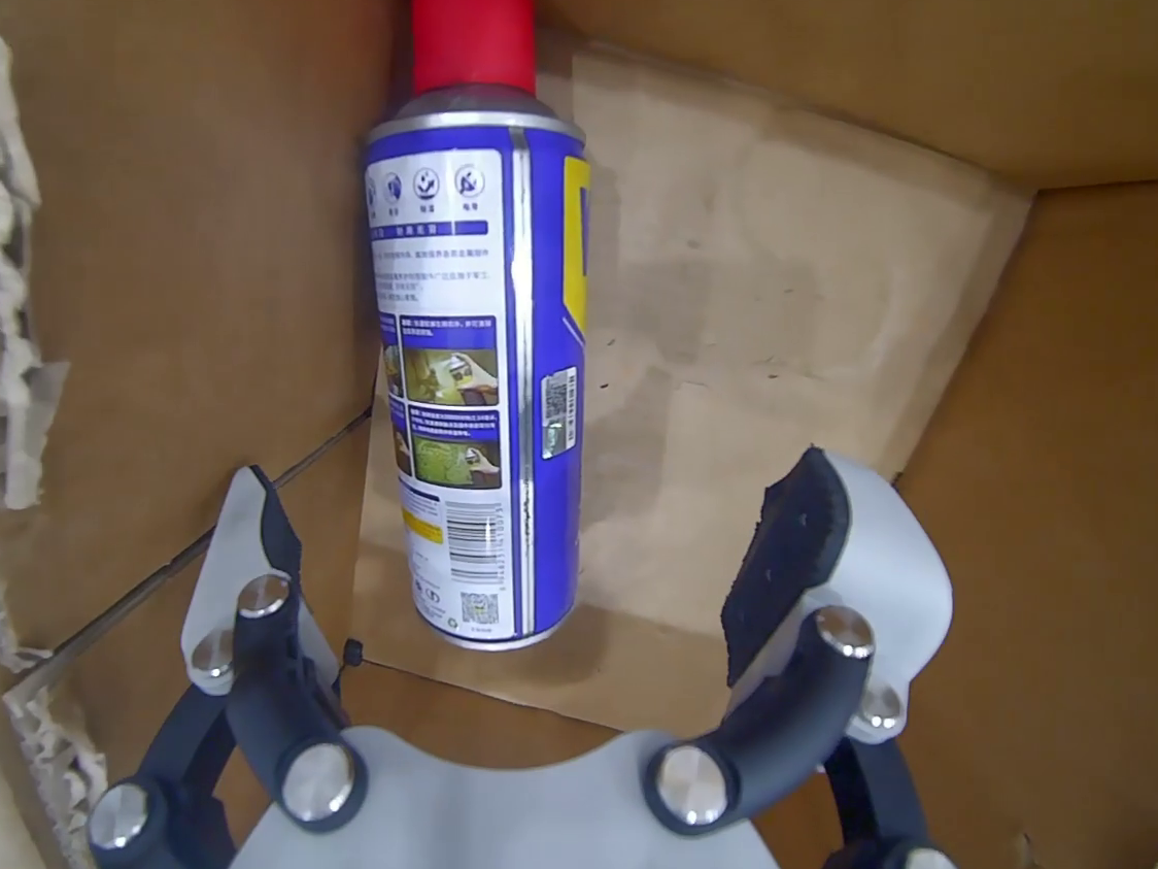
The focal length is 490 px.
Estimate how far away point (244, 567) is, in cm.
8.6
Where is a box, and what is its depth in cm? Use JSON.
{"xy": [830, 124], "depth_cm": 14.8}
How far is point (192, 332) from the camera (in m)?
0.10
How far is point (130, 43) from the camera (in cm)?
7.0
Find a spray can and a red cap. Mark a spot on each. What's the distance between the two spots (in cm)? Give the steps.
Spray can: pixel (478, 180), depth ≈ 11.5 cm
Red cap: pixel (474, 30), depth ≈ 11.9 cm
Difference in the image plane ≈ 4.2 cm
Depth difference = 11.9 − 11.5 = 0.4 cm
Distance = √(difference in the image plane² + depth difference²) = √(4.2² + 0.4²) = 4.2 cm
